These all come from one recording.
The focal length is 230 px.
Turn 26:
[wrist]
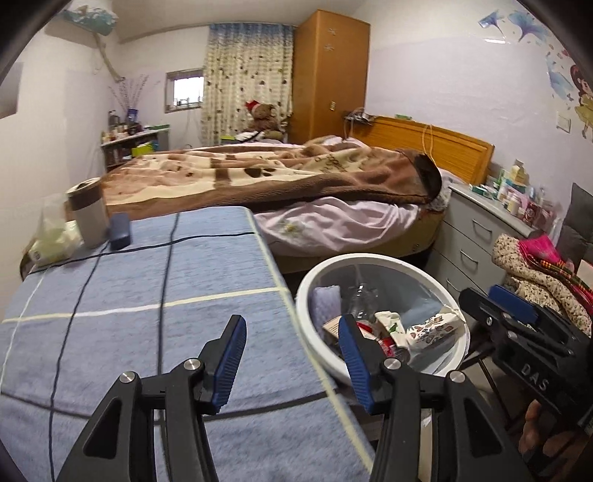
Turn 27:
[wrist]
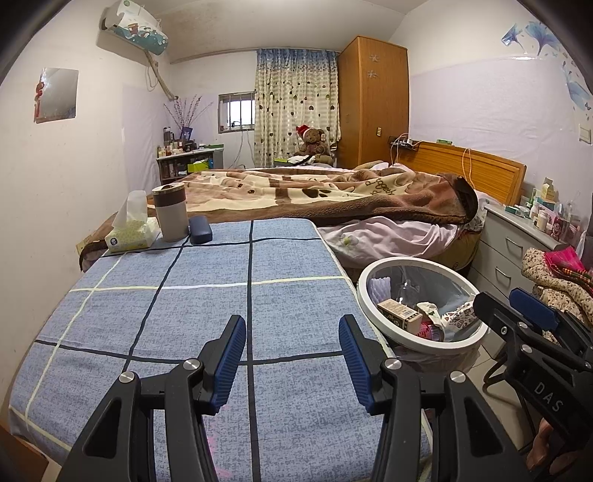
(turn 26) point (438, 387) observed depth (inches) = 2.2
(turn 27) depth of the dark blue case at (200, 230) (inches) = 20.0
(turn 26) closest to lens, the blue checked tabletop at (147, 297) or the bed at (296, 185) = blue checked tabletop
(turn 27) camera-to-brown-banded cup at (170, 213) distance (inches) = 19.0
